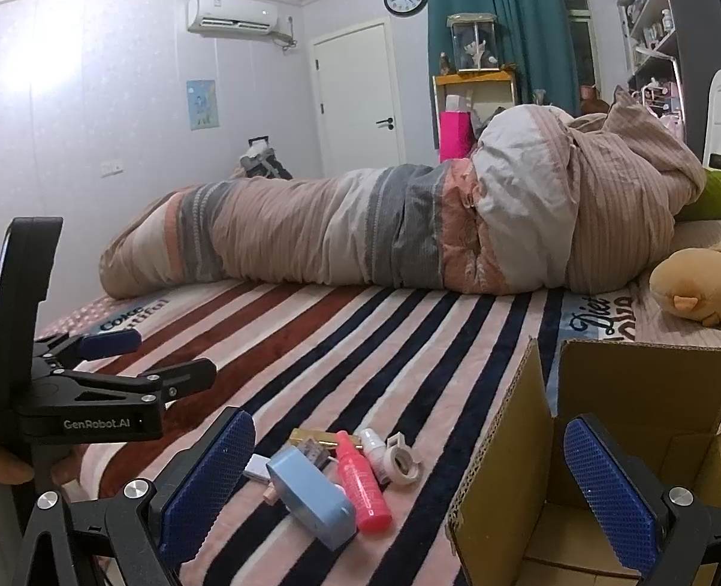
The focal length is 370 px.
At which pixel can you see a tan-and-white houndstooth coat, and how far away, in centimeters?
not found
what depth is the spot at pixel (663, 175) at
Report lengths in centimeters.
46.9
